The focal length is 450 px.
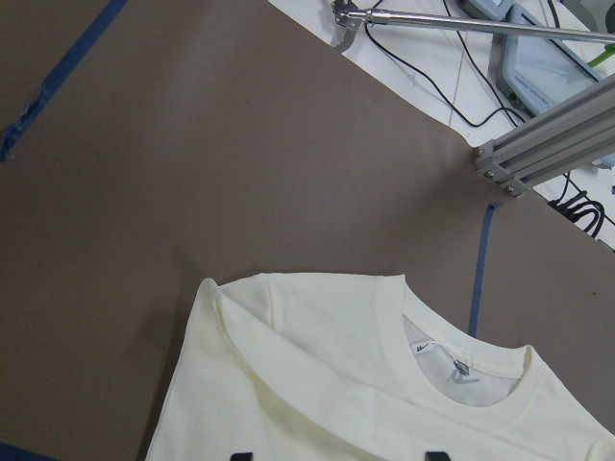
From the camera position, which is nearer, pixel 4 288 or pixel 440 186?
pixel 4 288

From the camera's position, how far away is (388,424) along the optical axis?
0.345 metres

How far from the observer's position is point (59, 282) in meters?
0.267

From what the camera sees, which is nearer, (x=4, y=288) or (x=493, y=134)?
(x=4, y=288)

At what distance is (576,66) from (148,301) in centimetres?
92.1

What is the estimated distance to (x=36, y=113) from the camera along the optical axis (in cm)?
28.9

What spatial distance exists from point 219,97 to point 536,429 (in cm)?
41.7

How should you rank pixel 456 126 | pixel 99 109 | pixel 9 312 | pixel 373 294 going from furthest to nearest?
pixel 456 126
pixel 373 294
pixel 99 109
pixel 9 312

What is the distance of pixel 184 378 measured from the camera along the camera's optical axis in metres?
0.285

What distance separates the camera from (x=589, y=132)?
401mm

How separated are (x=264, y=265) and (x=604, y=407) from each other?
0.419 m

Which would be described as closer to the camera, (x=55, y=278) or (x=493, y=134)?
(x=55, y=278)

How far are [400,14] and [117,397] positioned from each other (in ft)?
1.952

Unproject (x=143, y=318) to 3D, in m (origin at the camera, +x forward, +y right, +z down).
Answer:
(0.284, -0.104, 0.054)

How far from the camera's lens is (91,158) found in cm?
29.8

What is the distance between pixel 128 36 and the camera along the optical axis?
13.29 inches

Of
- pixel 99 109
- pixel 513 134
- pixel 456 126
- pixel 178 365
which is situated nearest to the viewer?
pixel 178 365

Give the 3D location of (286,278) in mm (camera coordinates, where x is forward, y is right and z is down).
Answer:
(341, -16, 34)

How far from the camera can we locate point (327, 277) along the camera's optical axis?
1.179 ft

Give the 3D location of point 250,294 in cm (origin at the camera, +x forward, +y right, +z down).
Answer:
(32.3, -4.2, 4.4)

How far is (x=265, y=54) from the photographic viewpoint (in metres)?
0.397

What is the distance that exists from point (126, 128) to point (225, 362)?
0.178m

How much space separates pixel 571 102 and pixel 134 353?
1.368 ft
